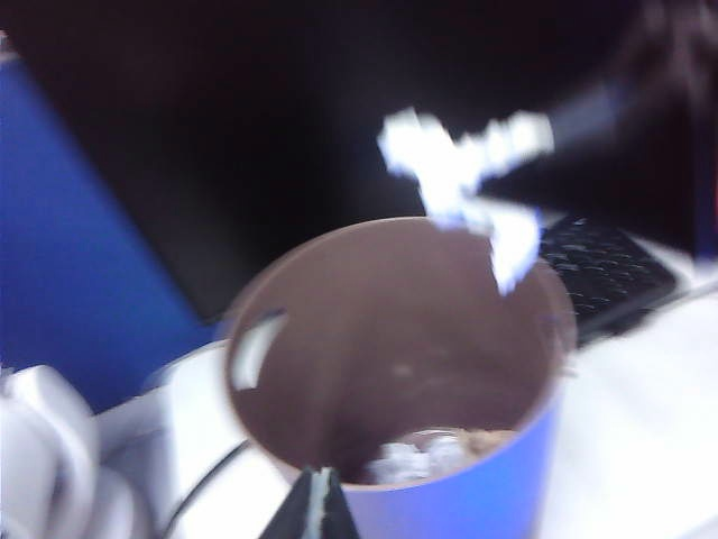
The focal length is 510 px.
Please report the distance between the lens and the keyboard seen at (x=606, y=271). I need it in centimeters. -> Roughly 59.7 centimeters.
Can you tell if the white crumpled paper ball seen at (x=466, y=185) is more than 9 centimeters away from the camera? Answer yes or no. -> yes
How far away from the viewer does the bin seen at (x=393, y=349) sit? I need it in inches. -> I'd say 17.3 inches.
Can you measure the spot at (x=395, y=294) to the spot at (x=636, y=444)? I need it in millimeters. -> Somewhere around 274 millimeters.
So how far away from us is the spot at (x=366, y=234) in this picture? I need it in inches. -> 14.6 inches from the camera.
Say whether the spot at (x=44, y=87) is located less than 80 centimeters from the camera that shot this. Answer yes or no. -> yes
